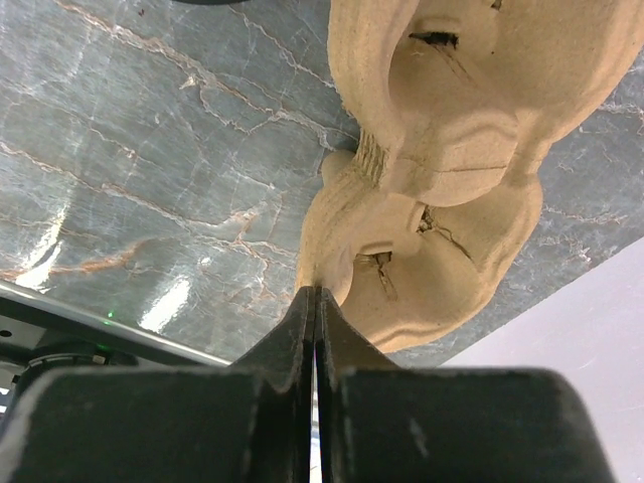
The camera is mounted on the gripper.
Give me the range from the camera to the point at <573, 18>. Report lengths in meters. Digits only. 0.120
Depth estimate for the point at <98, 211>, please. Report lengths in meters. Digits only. 0.193
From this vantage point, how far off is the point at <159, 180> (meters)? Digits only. 0.189
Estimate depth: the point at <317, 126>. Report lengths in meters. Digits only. 0.186
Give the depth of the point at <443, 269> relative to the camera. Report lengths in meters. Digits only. 0.190
